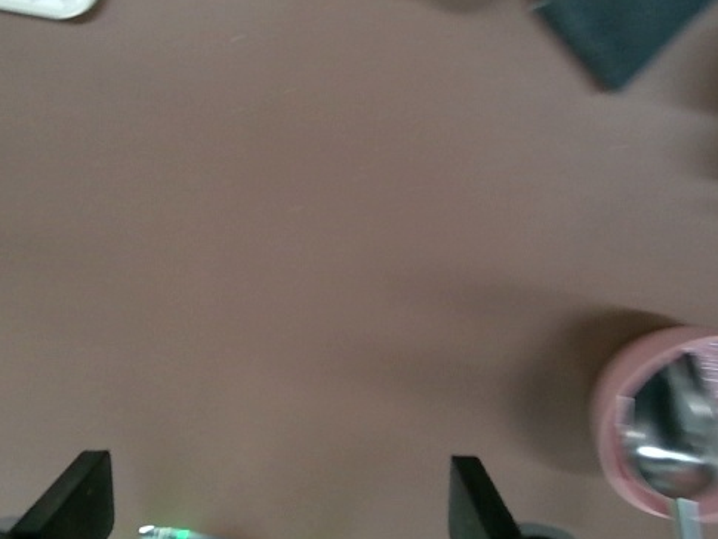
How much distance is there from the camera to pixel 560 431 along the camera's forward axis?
2.149 feet

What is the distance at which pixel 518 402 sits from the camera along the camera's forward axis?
640mm

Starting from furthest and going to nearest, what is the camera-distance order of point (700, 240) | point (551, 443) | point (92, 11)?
point (551, 443) > point (700, 240) > point (92, 11)

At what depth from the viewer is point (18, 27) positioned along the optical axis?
0.496 meters

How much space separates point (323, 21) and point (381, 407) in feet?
1.310

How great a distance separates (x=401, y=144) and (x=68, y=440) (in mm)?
488

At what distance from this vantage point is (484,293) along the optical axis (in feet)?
1.968

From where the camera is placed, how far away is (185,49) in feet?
1.677

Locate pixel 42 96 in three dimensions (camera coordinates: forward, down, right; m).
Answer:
(0.515, -0.162, -0.297)

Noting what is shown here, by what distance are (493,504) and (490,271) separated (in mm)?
481

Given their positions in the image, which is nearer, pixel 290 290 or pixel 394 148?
pixel 394 148

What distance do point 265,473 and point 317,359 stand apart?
156 mm

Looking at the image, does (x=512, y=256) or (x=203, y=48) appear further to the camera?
(x=512, y=256)

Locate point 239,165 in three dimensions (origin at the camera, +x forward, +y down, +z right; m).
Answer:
(0.545, -0.101, -0.116)

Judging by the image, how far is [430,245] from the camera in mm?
581

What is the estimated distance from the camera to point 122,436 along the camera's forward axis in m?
0.628

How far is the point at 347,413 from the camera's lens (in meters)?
0.634

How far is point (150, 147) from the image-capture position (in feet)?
1.756

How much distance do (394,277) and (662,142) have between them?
287 mm

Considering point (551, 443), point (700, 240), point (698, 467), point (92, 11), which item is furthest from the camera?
point (551, 443)

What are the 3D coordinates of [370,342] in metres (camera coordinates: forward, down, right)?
(0.610, 0.077, 0.012)

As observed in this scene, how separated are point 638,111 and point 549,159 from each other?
9.1 centimetres

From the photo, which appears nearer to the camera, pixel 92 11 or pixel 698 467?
pixel 92 11
